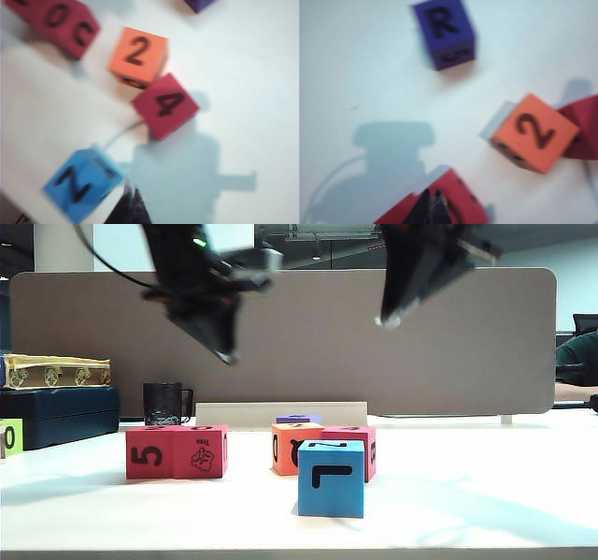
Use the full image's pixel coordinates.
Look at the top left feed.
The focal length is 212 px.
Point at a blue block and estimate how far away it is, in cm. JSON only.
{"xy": [81, 184], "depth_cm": 20.3}
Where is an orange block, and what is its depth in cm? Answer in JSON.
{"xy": [137, 56], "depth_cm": 22.2}
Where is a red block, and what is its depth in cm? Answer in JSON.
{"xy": [166, 105], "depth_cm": 20.9}
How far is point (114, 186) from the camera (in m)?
0.223
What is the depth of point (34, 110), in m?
0.278
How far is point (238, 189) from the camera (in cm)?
23.3
